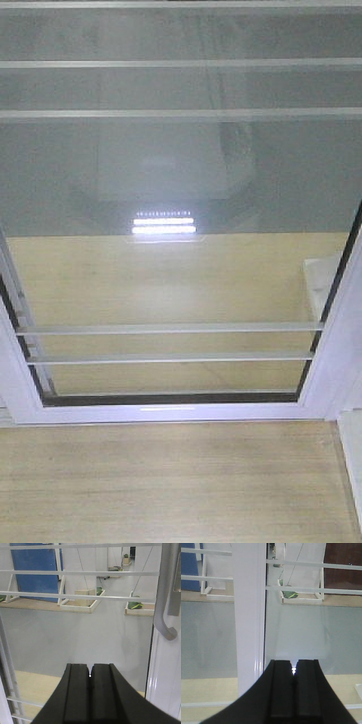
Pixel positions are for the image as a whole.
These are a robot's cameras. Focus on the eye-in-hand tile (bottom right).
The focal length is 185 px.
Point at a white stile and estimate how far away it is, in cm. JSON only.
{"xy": [251, 618], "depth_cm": 50.5}
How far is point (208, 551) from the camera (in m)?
0.441
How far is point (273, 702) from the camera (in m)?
0.077
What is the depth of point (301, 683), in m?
0.087
